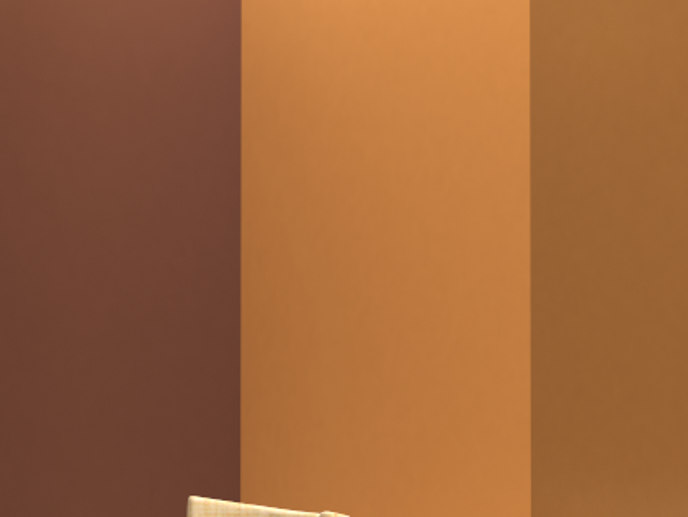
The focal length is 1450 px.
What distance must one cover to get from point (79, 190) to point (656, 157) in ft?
6.81

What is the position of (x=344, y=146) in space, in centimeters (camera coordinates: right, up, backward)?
(0, 37, -483)

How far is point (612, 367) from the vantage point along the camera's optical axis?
150 inches

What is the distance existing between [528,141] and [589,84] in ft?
0.86

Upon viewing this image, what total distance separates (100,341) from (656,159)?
2.09 meters

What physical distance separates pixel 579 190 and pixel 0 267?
6.37 feet

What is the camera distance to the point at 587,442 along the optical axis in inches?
152

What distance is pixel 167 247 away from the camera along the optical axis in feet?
16.8

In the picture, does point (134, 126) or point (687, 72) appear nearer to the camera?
point (687, 72)

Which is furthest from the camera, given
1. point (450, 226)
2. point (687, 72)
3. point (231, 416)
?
point (231, 416)

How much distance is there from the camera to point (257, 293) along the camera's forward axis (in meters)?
5.21

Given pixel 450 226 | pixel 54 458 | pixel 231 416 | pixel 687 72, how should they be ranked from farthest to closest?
pixel 231 416, pixel 54 458, pixel 450 226, pixel 687 72

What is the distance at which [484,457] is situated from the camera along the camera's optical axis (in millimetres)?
4179

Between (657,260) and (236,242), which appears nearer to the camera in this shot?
(657,260)

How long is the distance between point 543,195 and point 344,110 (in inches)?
39.8

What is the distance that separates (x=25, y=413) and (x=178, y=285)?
743 mm

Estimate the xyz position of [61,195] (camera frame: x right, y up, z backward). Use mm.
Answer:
(-955, 211, -4895)

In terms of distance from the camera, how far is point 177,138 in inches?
204

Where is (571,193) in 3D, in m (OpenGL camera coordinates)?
(0.61, 0.17, -3.97)

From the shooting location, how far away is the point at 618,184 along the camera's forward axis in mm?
3831

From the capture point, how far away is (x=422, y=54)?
14.8 ft

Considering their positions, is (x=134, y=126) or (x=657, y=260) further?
(x=134, y=126)

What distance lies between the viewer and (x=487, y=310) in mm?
4207
